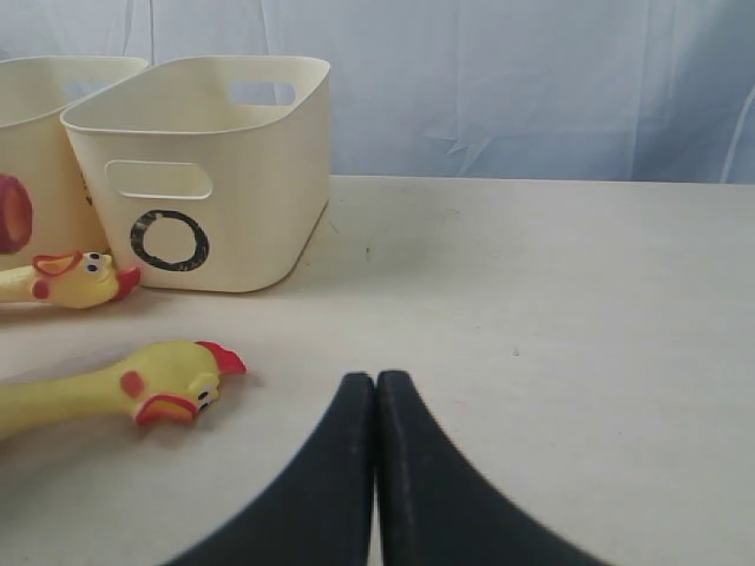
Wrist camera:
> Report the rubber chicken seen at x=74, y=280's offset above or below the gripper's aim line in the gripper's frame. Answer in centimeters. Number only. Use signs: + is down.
10.0
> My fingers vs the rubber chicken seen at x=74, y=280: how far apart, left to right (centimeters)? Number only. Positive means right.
-22.5
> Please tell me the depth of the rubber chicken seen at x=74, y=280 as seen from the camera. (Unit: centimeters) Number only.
44.7
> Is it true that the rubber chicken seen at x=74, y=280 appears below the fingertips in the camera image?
no
